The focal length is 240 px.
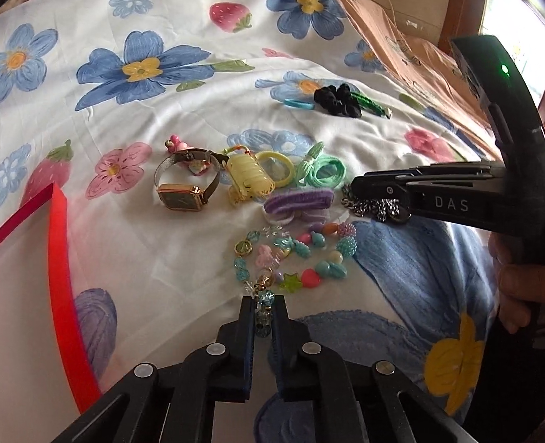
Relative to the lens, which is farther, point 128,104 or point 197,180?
point 128,104

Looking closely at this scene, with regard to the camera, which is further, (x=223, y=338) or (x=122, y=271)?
(x=122, y=271)

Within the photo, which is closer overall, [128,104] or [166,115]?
[166,115]

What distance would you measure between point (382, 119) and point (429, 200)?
171 mm

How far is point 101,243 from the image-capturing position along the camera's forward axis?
13.3 cm

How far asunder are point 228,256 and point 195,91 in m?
0.24

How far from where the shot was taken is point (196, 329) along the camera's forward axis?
10.0 cm

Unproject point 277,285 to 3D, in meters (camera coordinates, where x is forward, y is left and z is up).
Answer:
(0.121, -0.003, -0.033)

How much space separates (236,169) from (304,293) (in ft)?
0.28

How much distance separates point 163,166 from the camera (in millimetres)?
176

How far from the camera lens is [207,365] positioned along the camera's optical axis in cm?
6.4

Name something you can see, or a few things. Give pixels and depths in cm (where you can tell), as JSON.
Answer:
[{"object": "red-rimmed white tray", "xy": [61, 257], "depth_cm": 11.5}, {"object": "colourful bead bracelet", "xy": [293, 257]}, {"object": "purple hair tie", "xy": [297, 203]}, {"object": "gold watch", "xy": [182, 191], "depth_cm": 14.0}, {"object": "brown board", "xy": [422, 6]}, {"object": "yellow ring tie", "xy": [276, 166]}]

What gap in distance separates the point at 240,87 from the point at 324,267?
253mm

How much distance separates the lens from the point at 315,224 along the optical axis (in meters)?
0.15

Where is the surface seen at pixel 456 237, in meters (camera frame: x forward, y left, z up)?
(0.135, -0.135, -0.008)

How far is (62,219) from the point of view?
0.14 meters

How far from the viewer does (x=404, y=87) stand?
0.45 meters

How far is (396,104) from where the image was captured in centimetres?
28.8
